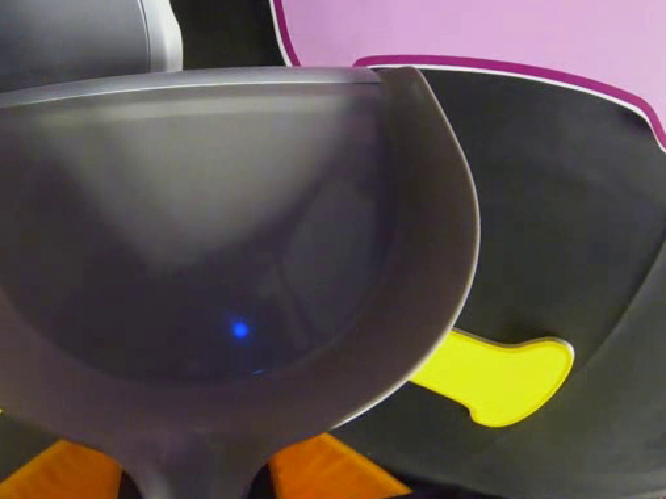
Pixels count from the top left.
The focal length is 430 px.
The distance from the surface at (x=361, y=284) to the surface at (x=439, y=159) is 64 millimetres.
The distance from the camera to the surface at (x=175, y=145) is 152 millimetres.
As far as I can tell, the surface at (x=95, y=281) is 142 millimetres from the camera.
Measured point to point, the surface at (x=80, y=411) and the surface at (x=175, y=145) are 118 millimetres apart.
The surface at (x=179, y=246) and the surface at (x=95, y=281) are 37 millimetres apart.
